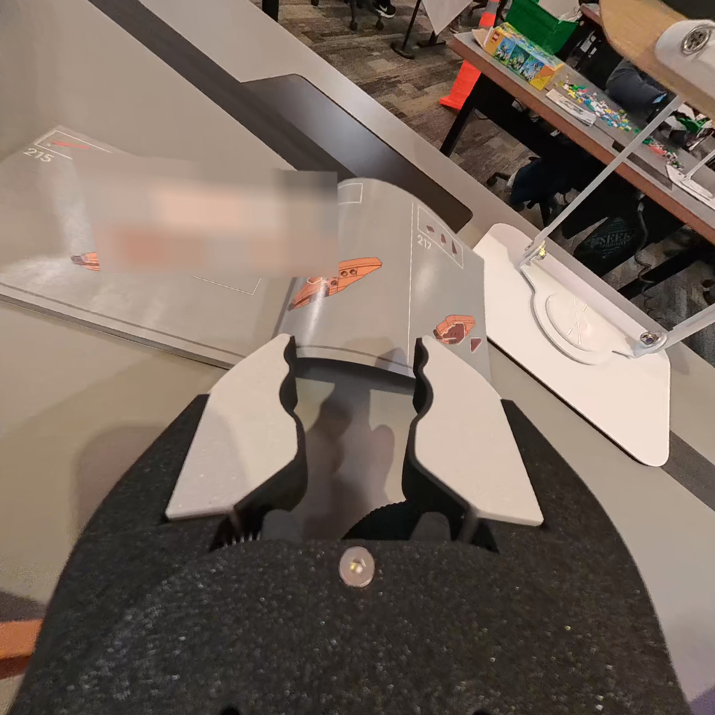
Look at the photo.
which nearer point x=83, y=77 or point x=78, y=390: point x=78, y=390
camera range to point x=215, y=135 (centimeters): 25
point x=676, y=92 depth from viewpoint (centimeters): 19
point x=241, y=8 depth (centimeters): 36
